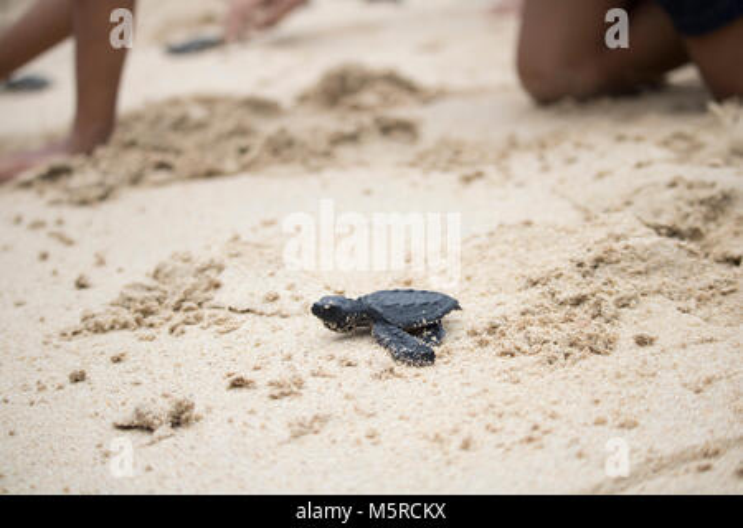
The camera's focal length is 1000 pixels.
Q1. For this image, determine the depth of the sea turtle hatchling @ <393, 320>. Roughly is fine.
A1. 42 centimeters

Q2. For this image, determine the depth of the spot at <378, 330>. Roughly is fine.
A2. 43 centimeters

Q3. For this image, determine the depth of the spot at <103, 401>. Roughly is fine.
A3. 41 centimeters

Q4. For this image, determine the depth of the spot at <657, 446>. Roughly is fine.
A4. 37 centimeters

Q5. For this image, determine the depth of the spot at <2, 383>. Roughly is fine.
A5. 43 centimeters

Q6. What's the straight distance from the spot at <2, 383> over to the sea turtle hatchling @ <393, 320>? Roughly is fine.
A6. 17 centimeters

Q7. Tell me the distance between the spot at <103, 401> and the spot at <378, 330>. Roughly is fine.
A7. 12 centimeters

